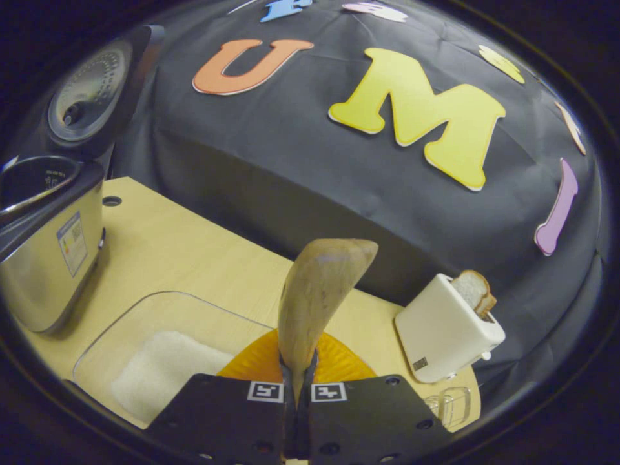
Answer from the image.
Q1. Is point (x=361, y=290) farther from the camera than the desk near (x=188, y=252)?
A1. Yep.

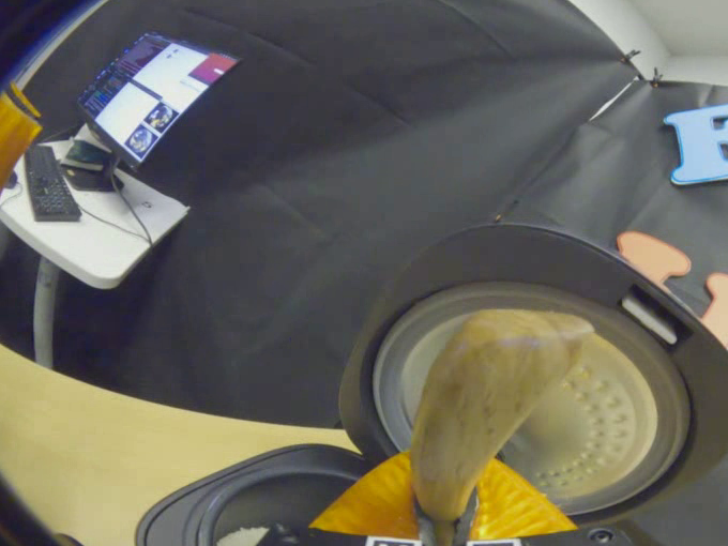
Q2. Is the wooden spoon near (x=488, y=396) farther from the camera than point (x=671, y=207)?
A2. Nope.

